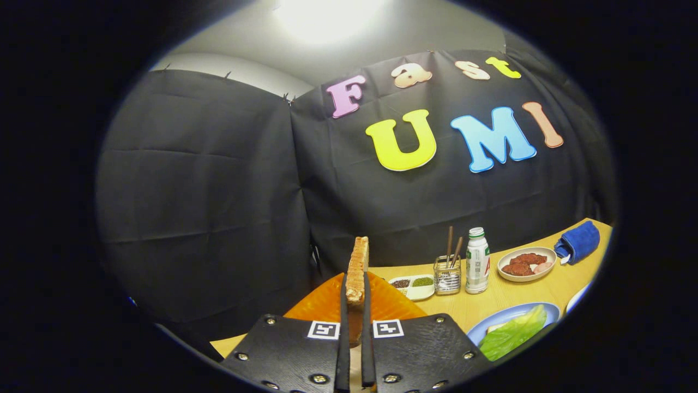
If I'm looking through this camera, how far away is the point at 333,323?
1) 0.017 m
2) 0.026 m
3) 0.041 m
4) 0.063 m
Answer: 4
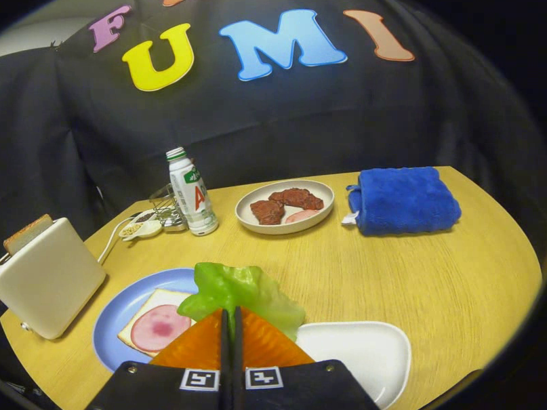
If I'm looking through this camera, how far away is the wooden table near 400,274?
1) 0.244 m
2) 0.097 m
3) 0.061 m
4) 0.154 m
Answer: 1
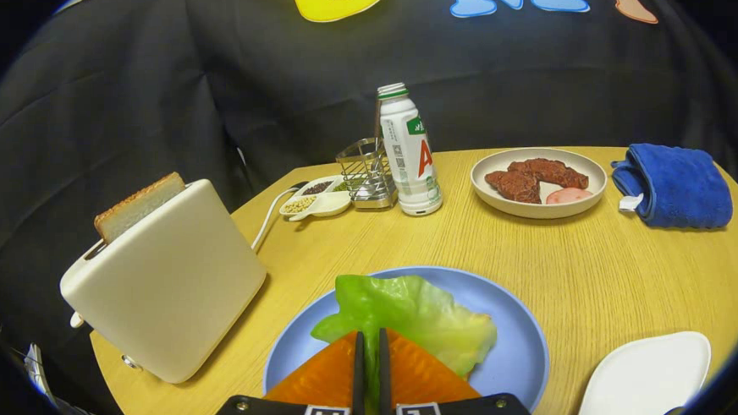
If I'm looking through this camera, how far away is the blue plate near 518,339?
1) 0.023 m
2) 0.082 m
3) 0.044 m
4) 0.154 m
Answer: 4
